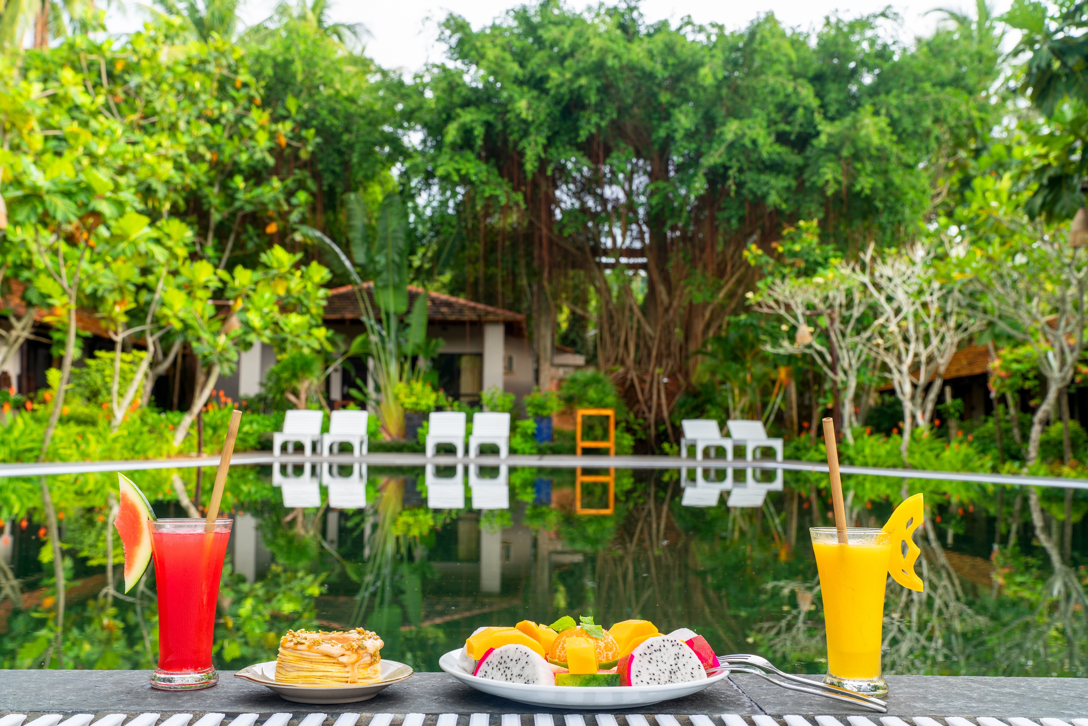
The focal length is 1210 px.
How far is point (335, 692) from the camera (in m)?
1.043
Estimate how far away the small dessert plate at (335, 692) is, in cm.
105.4
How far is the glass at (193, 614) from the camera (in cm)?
110.5
